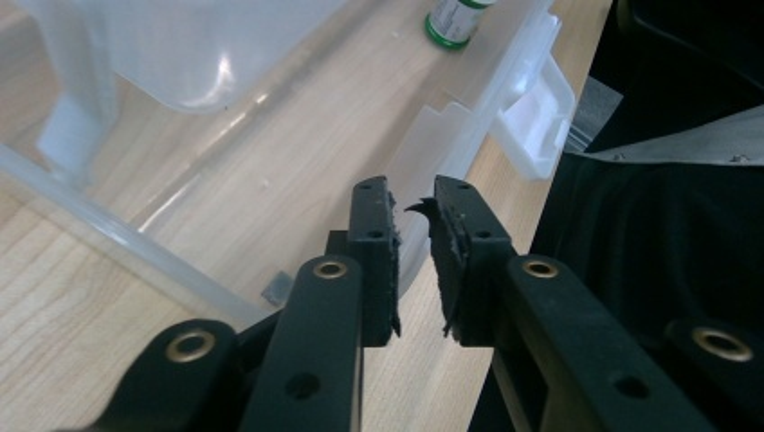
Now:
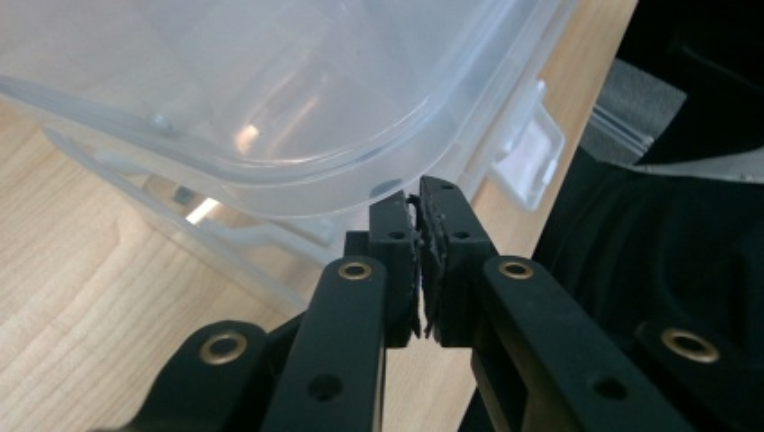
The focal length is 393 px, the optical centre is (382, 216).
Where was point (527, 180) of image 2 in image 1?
[534, 143]
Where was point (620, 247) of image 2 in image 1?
[629, 236]
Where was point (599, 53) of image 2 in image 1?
[584, 32]
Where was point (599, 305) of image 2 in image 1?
[613, 303]
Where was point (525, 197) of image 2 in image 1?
[535, 160]
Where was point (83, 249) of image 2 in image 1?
out of view
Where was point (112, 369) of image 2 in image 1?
out of view
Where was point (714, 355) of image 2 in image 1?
on the gripper
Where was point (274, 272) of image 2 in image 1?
[201, 265]
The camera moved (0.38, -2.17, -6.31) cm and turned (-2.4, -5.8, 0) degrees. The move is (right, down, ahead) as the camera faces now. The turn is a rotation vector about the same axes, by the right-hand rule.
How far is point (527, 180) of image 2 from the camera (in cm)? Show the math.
Match in image 1: (534, 143)
Lens distortion: small
Without the rotation = (534, 143) rotated by (2.4, 5.8, 0) degrees = (583, 122)
Shift in y = 122 - 180 = -58 px
Pixels from centre = 122 - 216 = -94 px
Depth = (focal length * move down - pixels from centre * move ahead) / shift = (393 * (-2.17) - (-94) * (-6.31)) / (-58) = (-852.81 - 593.14) / (-58) = -1445.95 / (-58) = 24.9 cm
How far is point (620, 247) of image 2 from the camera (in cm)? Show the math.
Match in image 1: (629, 236)
Lens distortion: small
Without the rotation = (629, 236) rotated by (2.4, 5.8, 0) degrees = (688, 220)
Shift in x = 688 - 620 = 68 px
Pixels from centre = 688 - 382 = 306 px
Depth = (focal length * move right - pixels from centre * move ahead) / shift = (393 * 0.38 - 306 * (-6.31)) / 68 = (149.34 - (-1930.86)) / 68 = 2080.2 / 68 = 30.6 cm
